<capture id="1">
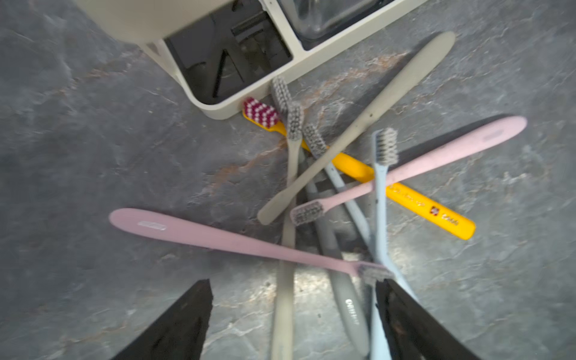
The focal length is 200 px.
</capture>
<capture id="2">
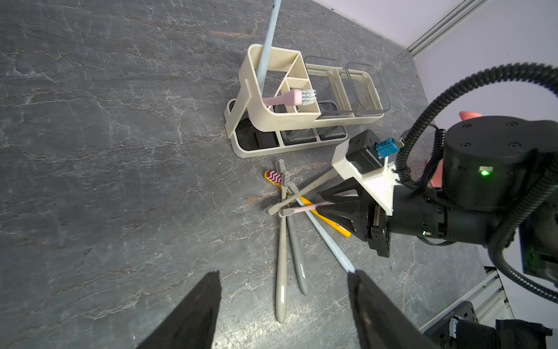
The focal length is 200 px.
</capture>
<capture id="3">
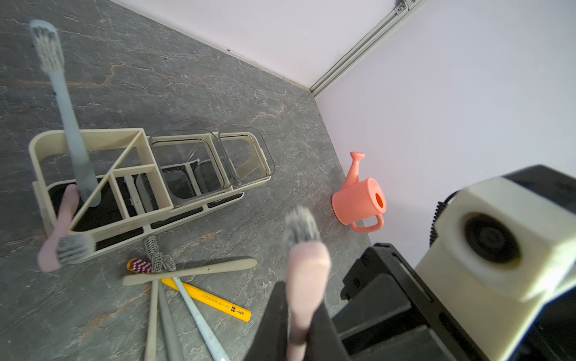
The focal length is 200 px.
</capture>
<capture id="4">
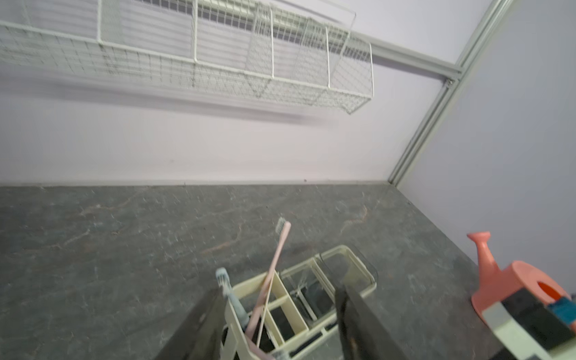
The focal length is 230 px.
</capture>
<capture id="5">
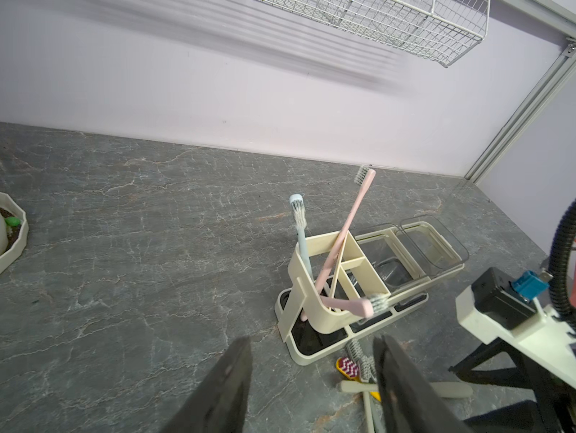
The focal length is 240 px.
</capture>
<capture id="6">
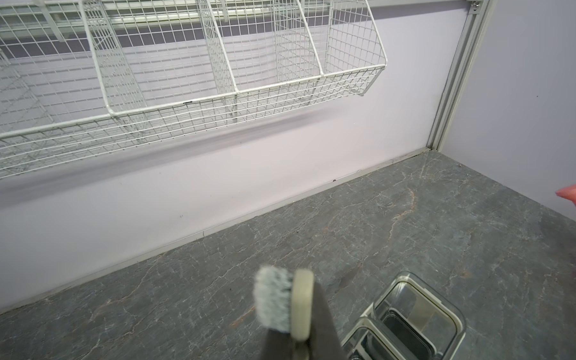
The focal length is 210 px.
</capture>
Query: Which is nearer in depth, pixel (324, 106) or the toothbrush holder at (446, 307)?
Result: the toothbrush holder at (446, 307)
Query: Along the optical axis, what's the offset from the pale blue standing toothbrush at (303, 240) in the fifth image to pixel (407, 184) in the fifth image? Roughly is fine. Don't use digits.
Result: three hundred ninety-six millimetres
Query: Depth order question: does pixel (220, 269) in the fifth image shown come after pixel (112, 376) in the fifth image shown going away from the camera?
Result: yes
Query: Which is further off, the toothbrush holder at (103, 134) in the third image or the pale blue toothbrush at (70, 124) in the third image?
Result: the toothbrush holder
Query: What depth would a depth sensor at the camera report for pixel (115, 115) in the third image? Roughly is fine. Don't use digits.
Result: two hundred eighty-six millimetres
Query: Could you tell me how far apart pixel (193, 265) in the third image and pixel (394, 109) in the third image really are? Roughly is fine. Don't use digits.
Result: six hundred ninety-four millimetres
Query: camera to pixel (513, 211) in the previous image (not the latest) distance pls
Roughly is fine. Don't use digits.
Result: six hundred forty-nine millimetres
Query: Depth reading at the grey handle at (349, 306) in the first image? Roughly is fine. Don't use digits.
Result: one hundred forty-two millimetres
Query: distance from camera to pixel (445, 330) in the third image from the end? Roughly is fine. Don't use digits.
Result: four hundred sixty-seven millimetres
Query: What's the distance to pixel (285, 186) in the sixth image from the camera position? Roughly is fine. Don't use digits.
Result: five hundred fifty-five millimetres
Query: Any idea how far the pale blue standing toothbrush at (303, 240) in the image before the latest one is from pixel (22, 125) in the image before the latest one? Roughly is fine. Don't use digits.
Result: five hundred thirty-two millimetres
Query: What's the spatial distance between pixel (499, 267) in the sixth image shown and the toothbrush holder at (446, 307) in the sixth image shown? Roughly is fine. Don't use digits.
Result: two hundred thirty-five millimetres
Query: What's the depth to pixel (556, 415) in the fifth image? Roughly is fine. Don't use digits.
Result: one hundred forty-five millimetres
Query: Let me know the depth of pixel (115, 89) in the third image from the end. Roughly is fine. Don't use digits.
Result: four hundred twenty-five millimetres
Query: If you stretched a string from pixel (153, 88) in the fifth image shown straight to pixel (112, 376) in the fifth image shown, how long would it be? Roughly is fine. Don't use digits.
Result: four hundred thirty-three millimetres
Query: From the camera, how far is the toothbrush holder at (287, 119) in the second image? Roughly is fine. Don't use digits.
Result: two hundred twelve millimetres
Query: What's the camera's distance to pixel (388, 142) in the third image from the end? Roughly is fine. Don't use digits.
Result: eight hundred six millimetres
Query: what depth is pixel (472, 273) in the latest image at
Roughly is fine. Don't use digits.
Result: three hundred seventy-one millimetres
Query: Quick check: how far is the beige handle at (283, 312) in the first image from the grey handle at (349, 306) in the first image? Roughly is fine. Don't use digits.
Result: forty-six millimetres
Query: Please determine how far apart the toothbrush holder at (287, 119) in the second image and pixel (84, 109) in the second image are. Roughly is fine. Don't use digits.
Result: two hundred twenty-four millimetres
